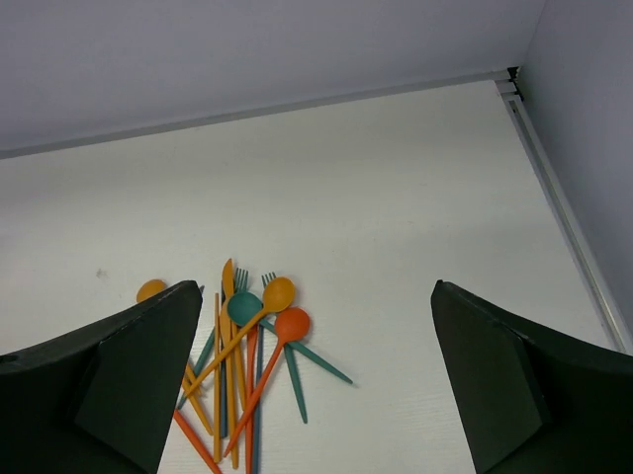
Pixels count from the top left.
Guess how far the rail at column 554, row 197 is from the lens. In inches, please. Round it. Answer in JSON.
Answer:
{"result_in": 20}
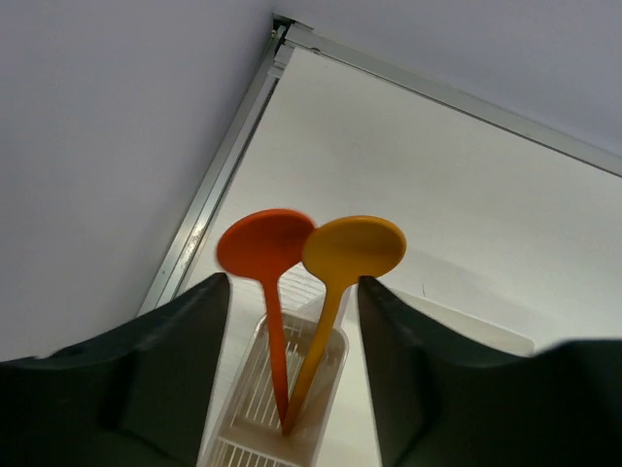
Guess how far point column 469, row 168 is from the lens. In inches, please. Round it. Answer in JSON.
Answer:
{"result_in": 14}
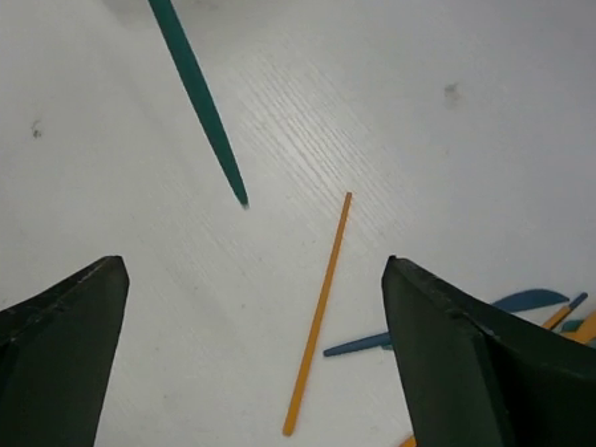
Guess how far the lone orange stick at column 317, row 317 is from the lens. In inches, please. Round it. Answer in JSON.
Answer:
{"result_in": 16}
